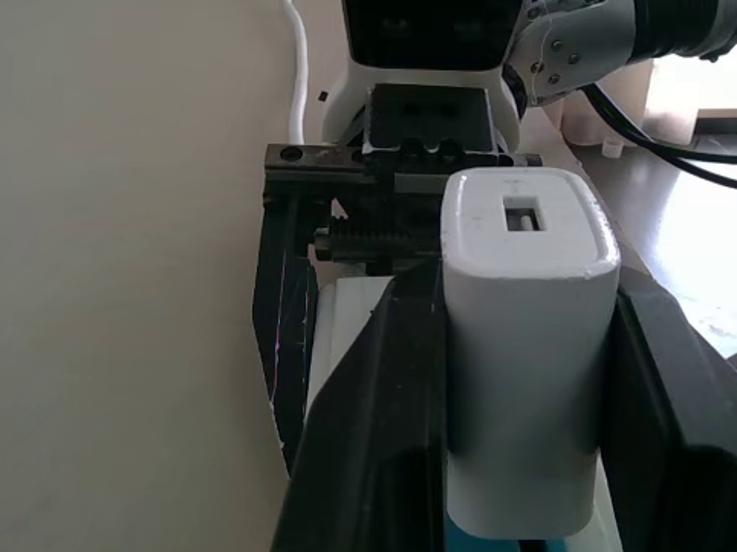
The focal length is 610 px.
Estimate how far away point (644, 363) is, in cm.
6.8
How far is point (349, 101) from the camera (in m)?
0.196
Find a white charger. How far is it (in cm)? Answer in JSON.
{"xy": [522, 352], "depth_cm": 7.5}
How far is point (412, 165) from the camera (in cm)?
16.6
